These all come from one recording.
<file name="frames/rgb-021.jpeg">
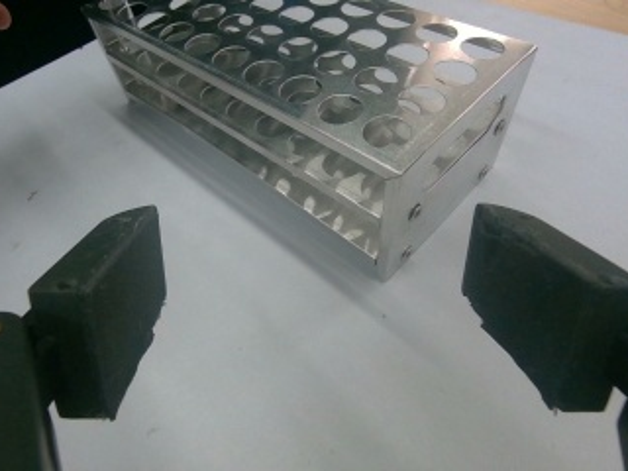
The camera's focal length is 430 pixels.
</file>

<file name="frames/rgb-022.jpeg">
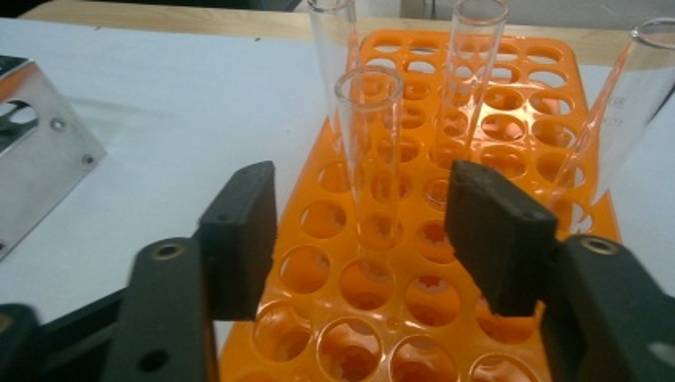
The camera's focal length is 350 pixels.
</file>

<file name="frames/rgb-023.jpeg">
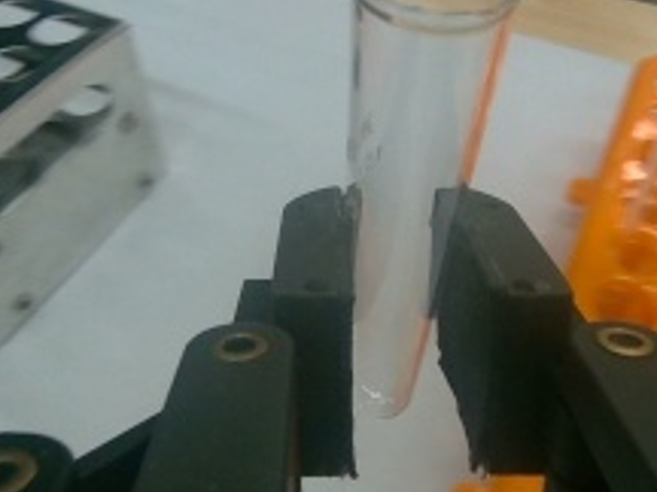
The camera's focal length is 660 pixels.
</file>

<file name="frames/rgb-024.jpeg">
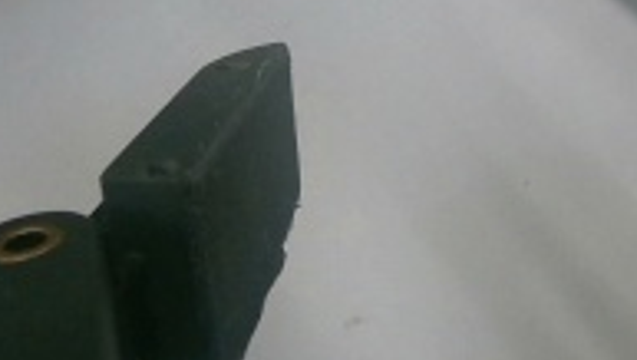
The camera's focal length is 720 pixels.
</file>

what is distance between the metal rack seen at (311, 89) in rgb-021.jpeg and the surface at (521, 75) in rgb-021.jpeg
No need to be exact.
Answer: distance from the metal rack seen at (311, 89) in rgb-021.jpeg to the surface at (521, 75) in rgb-021.jpeg is roughly 9 cm
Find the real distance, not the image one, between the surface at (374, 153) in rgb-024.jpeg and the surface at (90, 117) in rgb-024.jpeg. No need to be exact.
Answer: Going straight from the surface at (374, 153) in rgb-024.jpeg to the surface at (90, 117) in rgb-024.jpeg covers 8 cm.
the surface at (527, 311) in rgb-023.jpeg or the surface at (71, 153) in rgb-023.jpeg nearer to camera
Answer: Between the surface at (527, 311) in rgb-023.jpeg and the surface at (71, 153) in rgb-023.jpeg, the one that comes first in depth is the surface at (527, 311) in rgb-023.jpeg.
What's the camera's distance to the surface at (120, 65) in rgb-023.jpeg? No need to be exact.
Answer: Measured from the camera, the surface at (120, 65) in rgb-023.jpeg is 24 cm away.
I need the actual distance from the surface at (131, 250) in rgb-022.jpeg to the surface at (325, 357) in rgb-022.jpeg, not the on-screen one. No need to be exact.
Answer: The surface at (325, 357) in rgb-022.jpeg lies at a distance from the surface at (131, 250) in rgb-022.jpeg of about 14 cm.
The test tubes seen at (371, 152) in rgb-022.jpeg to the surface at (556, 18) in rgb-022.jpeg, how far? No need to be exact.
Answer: The direct distance between the test tubes seen at (371, 152) in rgb-022.jpeg and the surface at (556, 18) in rgb-022.jpeg works out to 195 cm.
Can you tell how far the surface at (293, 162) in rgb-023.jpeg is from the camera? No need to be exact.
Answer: The z-distance from the camera to the surface at (293, 162) in rgb-023.jpeg is 29 cm.
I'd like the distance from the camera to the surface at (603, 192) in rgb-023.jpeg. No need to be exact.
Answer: The surface at (603, 192) in rgb-023.jpeg sits 21 cm from the camera.
